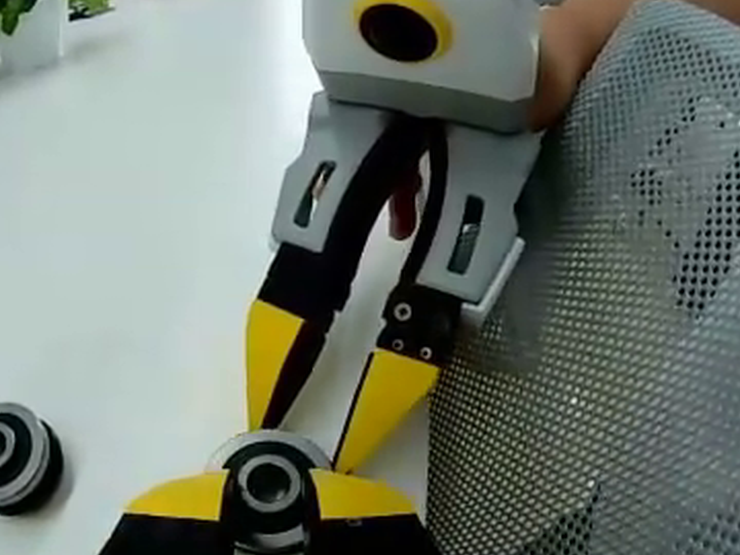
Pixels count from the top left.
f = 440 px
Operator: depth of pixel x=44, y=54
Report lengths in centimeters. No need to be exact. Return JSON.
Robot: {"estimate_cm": 50}
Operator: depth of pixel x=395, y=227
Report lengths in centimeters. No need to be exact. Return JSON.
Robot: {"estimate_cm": 21}
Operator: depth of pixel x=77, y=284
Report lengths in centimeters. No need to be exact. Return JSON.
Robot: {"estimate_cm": 19}
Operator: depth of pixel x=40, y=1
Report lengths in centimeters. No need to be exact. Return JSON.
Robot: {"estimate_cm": 44}
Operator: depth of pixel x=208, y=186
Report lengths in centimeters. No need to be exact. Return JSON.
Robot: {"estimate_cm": 27}
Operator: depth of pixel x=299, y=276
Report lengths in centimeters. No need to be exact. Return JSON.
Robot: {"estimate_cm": 14}
